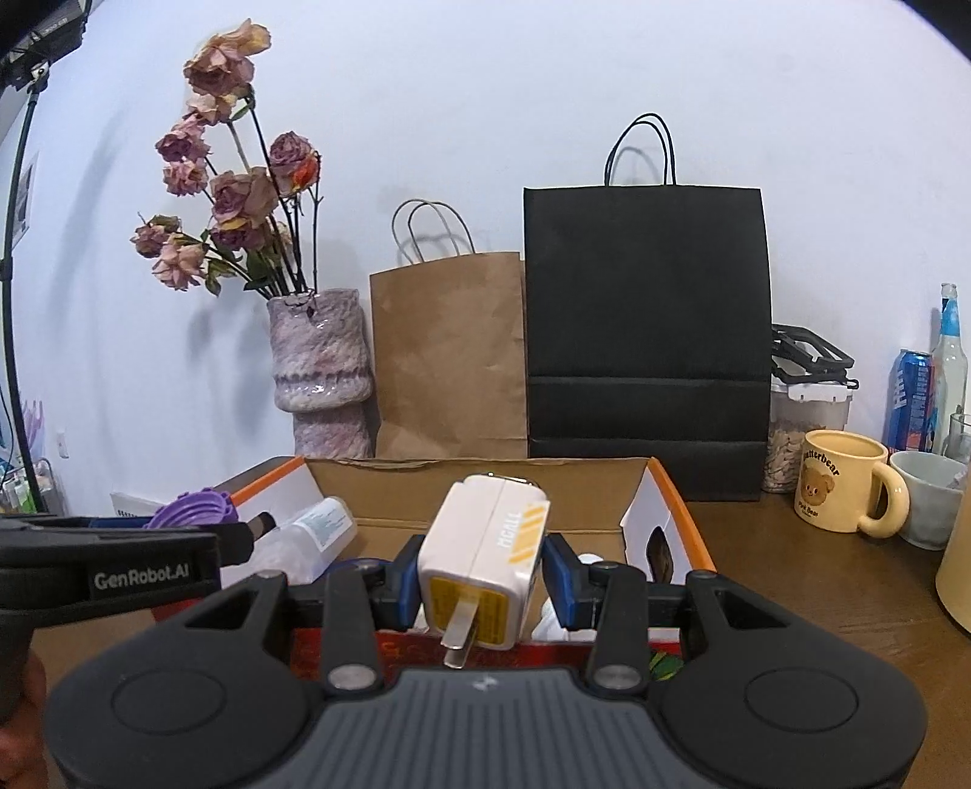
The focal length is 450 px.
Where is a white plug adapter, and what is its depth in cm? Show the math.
Location: (485, 558)
Edge pixels: (418, 556), (533, 583)
Apparent size = √((533 - 418)² + (583 - 556)²) = 118 px
Real size ≈ 3.1 cm
Distance = focal length · real size / apparent size = 450 · 3.1 / 118 = 11.8 cm
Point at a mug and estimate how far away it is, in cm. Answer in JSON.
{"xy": [843, 485], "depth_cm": 31.8}
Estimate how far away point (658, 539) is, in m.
0.284
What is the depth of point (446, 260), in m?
0.510
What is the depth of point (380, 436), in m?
0.595
